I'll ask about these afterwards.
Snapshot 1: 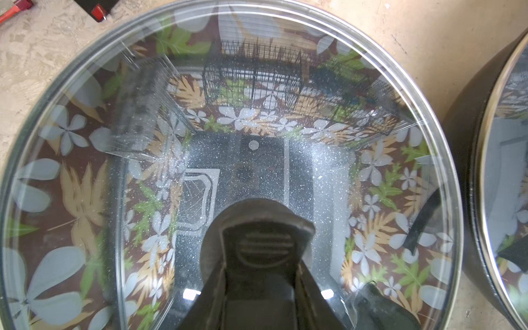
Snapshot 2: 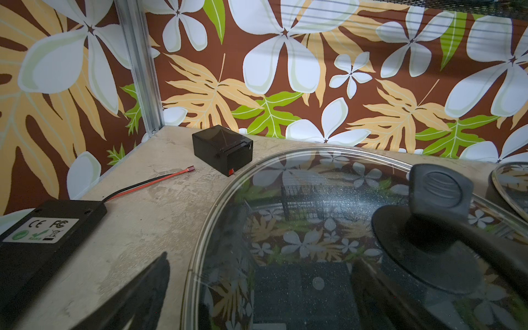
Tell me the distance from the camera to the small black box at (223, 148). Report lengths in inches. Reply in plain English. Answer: The camera is separated from the small black box at (223, 148) by 12.8 inches.
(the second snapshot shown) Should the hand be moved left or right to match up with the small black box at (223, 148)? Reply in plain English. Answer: The lateral correction needed for the small black box at (223, 148) is to the left.
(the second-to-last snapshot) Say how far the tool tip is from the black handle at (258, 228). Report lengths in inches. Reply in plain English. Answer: Measured from the fingertips, the black handle at (258, 228) is 1.4 inches away.
